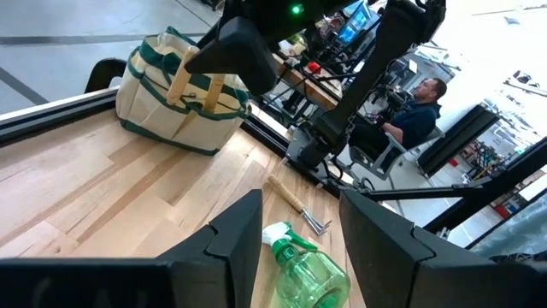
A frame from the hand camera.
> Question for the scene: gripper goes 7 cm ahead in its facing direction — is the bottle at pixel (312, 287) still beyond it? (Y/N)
Y
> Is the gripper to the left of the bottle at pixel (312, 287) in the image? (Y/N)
Y
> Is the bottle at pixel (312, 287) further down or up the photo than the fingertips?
Down
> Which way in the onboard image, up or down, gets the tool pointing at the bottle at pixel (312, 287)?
Down
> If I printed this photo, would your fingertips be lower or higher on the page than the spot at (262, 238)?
Higher
